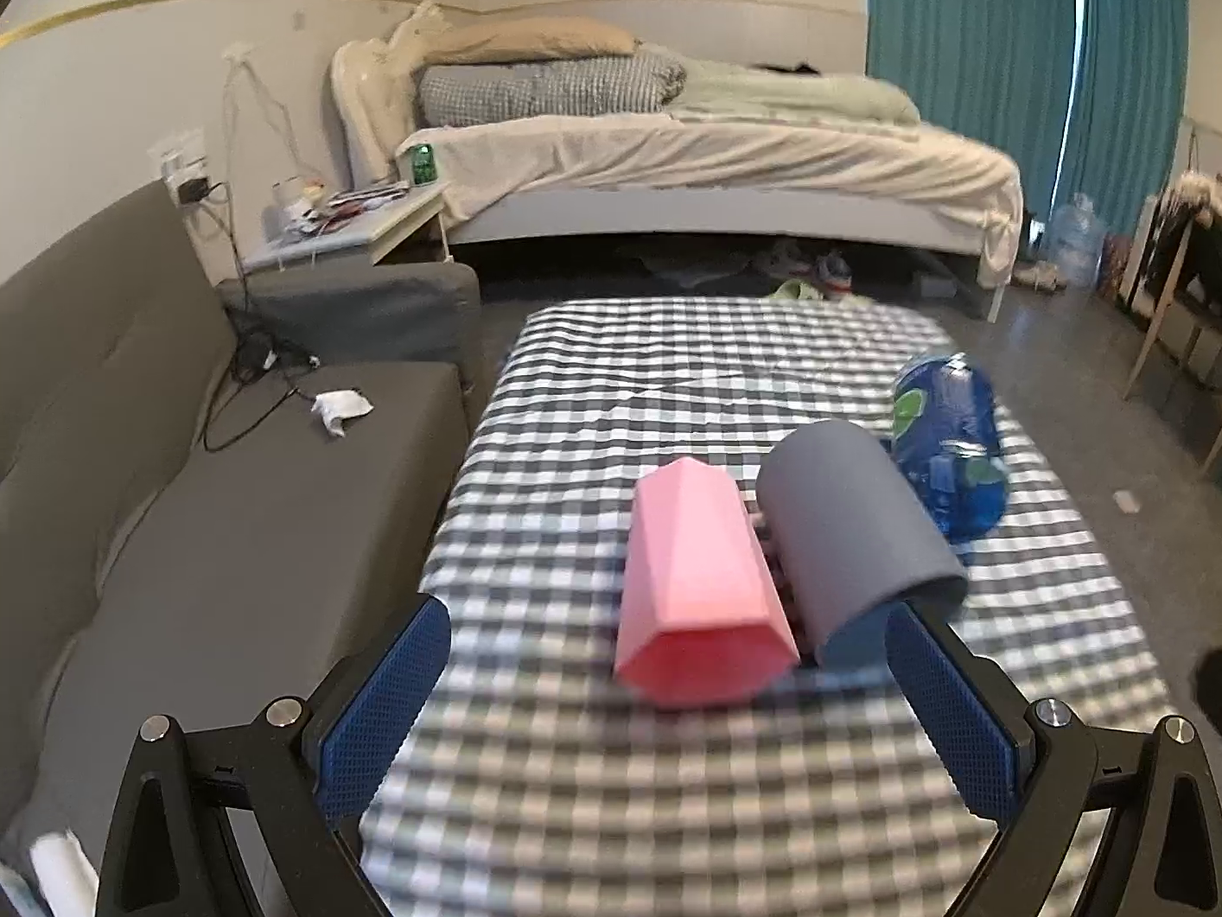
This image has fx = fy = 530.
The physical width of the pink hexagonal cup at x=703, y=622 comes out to 57 mm.
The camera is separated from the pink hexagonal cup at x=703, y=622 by 168 mm.
